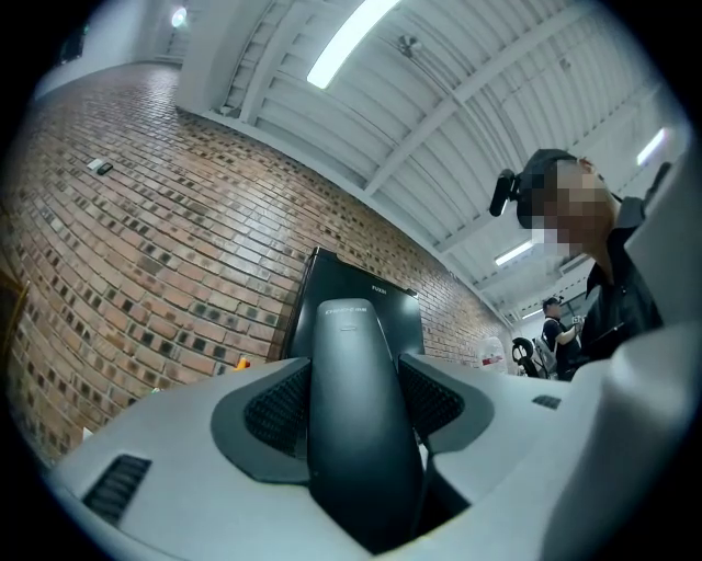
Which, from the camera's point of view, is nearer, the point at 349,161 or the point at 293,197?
the point at 293,197

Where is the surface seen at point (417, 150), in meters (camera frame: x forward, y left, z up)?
(1.445, -0.681, 1.367)

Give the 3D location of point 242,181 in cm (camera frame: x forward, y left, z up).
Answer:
(83.6, 69.0, 60.9)

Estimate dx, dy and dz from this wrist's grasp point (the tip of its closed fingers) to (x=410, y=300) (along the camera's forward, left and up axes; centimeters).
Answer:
(44.7, -19.2, -2.4)

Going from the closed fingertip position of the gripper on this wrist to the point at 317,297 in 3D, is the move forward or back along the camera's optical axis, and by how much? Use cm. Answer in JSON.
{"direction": "forward", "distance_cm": 25.9}

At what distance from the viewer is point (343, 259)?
105.8 cm

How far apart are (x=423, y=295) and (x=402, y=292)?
1.06 metres

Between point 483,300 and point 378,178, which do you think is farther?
point 483,300

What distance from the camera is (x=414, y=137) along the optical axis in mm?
1253

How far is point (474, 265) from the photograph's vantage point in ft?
8.94

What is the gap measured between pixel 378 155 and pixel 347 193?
643 mm

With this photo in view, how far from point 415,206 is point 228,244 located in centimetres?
210.3

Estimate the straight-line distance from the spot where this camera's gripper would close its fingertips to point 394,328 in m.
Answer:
0.36

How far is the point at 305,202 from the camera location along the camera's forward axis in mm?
1085

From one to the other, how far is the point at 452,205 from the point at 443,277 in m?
0.98

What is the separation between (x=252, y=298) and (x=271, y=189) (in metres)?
0.76

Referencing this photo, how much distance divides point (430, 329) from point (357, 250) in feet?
2.95

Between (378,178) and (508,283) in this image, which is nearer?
(378,178)

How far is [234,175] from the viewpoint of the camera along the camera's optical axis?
2.649 ft

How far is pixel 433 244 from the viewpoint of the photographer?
245.8cm

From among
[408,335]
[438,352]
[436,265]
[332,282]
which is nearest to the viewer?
[332,282]

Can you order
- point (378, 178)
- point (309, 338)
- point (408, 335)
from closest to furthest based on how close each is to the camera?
point (309, 338), point (408, 335), point (378, 178)

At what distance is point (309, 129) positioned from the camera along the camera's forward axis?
137.0 centimetres

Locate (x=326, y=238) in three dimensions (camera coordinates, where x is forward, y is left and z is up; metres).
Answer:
(1.048, 0.175, 0.261)

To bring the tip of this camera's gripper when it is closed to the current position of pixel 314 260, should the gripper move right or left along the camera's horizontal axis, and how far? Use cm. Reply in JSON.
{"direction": "left", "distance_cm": 10.9}

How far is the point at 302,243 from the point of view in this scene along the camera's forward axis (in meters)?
0.91

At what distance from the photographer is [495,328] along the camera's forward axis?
3.06 metres
